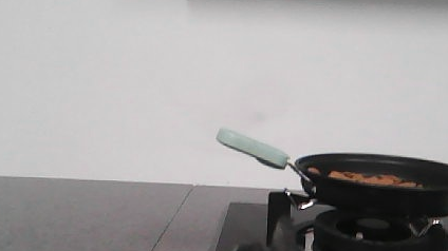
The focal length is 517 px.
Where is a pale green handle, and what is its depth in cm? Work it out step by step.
Pixel: (252, 147)
Edge pixels: (218, 131), (288, 165)
Size in pixels = √((288 − 218)² + (165 − 131)²) = 78 px
Actual size ≈ 6.6 cm
Depth = focal length × actual size / size in pixels = 517 × 6.6 / 78 = 43.7 cm
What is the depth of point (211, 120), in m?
0.74
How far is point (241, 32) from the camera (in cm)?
71.6
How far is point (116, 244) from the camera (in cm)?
51.4
